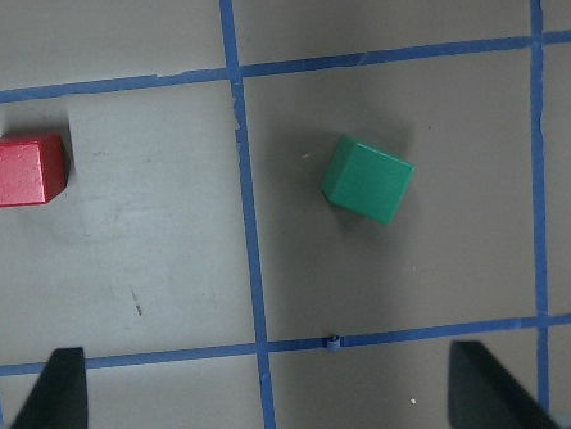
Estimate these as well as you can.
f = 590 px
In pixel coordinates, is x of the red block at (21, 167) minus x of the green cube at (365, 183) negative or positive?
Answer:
Negative.
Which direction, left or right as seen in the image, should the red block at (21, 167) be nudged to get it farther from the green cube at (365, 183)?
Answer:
Left.
